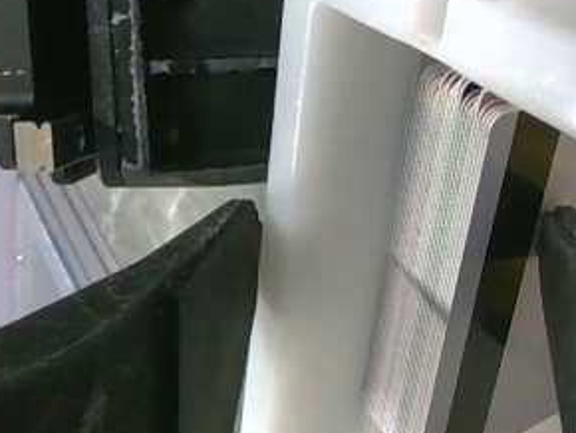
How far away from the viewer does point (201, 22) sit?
0.527 ft

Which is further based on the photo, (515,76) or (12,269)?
(12,269)

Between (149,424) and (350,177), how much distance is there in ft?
0.180

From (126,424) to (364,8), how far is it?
61 mm

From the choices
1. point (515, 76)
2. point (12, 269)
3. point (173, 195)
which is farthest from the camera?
point (12, 269)

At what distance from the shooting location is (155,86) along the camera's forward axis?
157 mm

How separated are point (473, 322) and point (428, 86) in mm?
43

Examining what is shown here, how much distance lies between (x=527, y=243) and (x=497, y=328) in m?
0.018

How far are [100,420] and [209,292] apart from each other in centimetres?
3.7

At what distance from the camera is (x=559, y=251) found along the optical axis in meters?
0.119

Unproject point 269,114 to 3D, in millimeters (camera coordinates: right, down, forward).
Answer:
(-4, -21, 163)

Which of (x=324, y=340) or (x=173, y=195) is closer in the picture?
(x=324, y=340)

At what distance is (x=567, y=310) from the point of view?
0.116m

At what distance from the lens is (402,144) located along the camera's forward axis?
0.436 feet

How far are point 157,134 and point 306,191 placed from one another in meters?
0.040

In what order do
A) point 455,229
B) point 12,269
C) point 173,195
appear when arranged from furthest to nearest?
1. point 12,269
2. point 173,195
3. point 455,229

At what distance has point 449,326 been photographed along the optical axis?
0.134 m

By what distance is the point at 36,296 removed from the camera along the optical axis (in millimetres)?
637

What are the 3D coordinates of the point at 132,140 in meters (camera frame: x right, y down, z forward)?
(-0.029, -0.015, 0.156)

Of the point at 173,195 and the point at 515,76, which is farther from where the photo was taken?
the point at 173,195

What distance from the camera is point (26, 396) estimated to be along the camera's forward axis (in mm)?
70

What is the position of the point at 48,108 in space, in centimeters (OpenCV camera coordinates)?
(-4.3, -2.0, 15.2)

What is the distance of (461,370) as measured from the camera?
0.469ft
